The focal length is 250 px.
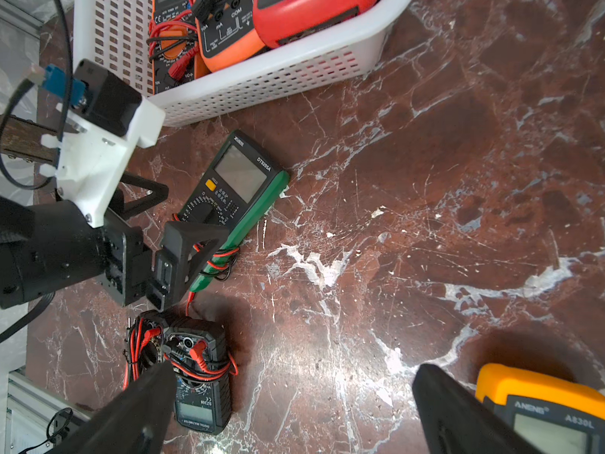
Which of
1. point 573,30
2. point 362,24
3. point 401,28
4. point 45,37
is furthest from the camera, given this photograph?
point 45,37

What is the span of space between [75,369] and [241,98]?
0.526 meters

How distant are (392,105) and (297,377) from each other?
0.277 m

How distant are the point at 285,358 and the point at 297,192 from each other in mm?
172

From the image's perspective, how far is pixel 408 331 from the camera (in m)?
0.236

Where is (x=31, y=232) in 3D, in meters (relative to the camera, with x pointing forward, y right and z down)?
(0.134, -0.149, 0.003)

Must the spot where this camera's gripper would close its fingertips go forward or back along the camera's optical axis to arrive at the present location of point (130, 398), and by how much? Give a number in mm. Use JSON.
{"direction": "back", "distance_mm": 24}

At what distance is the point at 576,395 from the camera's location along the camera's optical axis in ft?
0.553

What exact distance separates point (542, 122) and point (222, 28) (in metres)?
0.272

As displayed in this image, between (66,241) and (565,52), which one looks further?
(565,52)

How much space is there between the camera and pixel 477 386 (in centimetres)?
20.0

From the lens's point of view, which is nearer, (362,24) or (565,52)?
(362,24)

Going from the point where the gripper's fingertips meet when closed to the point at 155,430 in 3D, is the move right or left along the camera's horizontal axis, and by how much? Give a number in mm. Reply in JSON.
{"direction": "left", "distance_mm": 44}

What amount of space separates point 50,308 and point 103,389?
0.206m

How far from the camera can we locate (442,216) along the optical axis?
0.229m

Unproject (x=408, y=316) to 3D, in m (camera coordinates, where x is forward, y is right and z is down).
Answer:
(0.237, 0.096, 0.076)

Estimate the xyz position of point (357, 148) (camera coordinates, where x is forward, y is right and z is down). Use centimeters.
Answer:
(26.0, 5.5, -7.3)

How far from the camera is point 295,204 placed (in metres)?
0.284

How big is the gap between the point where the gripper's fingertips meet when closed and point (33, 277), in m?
0.171

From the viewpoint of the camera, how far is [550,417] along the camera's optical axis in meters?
0.171

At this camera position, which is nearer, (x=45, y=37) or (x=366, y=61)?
(x=366, y=61)

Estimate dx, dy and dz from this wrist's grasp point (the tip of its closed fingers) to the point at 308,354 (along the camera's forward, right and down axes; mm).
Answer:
(177, 9, 76)

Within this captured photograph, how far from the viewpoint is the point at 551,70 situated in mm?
205

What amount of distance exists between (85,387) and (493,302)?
1.986ft

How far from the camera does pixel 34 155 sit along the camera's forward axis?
428mm

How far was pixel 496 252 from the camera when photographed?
21.4 centimetres

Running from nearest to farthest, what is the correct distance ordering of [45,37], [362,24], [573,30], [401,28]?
[362,24] < [573,30] < [401,28] < [45,37]
